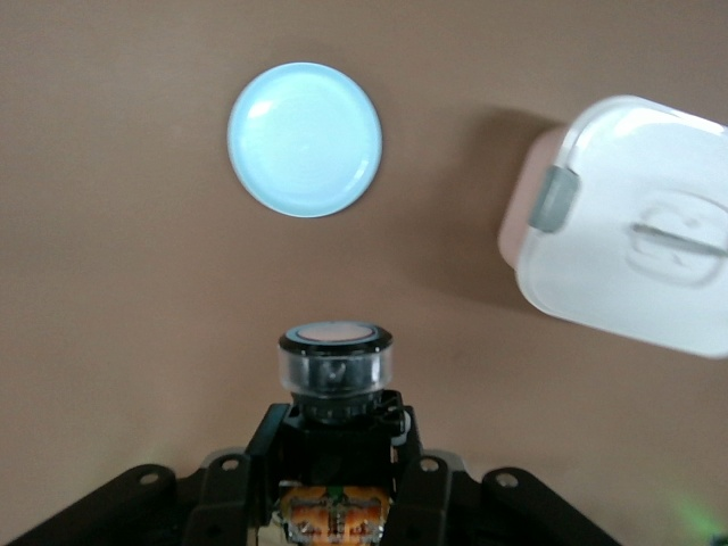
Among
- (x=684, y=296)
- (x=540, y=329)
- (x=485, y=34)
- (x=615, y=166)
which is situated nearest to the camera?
(x=615, y=166)

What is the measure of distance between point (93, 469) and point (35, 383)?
0.531ft

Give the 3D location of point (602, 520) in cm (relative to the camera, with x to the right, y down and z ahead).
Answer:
(42.4, 43.9, 79.0)

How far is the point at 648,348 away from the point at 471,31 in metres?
0.545

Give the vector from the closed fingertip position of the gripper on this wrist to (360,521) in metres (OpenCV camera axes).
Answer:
(0.008, 0.009, -0.037)

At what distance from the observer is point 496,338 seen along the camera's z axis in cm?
66.6

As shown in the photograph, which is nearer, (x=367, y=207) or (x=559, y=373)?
(x=367, y=207)

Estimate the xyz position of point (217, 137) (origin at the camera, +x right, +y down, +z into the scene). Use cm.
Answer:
(-19.0, -17.8, 55.6)

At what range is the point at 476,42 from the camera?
0.546 m

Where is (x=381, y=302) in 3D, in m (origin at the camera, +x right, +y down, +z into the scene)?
(0.020, 0.035, 0.636)

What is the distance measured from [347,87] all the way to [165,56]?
22.1 cm

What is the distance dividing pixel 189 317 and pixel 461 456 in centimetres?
48.2

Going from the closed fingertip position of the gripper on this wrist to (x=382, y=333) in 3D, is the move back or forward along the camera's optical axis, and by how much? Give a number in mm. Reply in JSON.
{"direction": "back", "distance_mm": 23}

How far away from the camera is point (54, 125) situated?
0.538 m

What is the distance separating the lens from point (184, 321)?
62.3cm

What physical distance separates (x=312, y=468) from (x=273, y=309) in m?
0.514

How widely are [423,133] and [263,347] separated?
37.3 centimetres

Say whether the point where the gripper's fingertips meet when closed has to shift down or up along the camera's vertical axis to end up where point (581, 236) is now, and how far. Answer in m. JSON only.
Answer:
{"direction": "up", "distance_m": 0.107}

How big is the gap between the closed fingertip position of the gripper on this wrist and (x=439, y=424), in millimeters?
580

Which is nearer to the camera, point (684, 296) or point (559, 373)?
point (684, 296)

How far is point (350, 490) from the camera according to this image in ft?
0.420

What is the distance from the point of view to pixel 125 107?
538mm

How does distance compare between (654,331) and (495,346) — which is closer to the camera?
(654,331)

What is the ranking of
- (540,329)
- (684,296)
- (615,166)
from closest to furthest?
(615,166)
(684,296)
(540,329)

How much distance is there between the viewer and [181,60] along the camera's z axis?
528mm

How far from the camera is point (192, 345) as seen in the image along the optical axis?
2.081 ft

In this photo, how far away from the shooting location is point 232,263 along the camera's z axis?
0.604 meters
